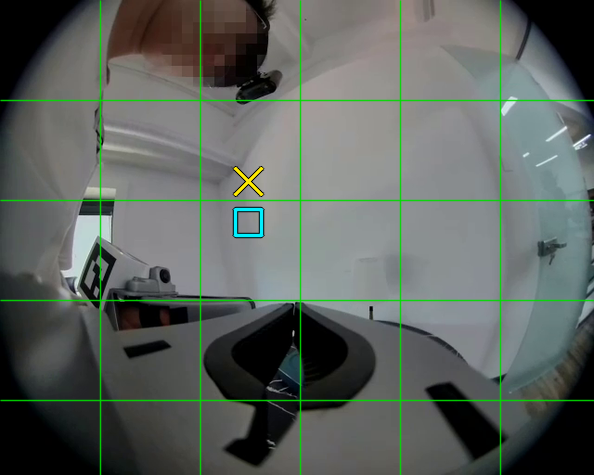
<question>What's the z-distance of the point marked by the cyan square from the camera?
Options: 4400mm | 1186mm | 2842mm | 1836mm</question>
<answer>1186mm</answer>
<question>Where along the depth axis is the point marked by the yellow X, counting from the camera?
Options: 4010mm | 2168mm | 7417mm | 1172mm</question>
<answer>1172mm</answer>
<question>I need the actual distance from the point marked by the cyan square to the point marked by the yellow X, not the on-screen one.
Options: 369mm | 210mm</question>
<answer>369mm</answer>
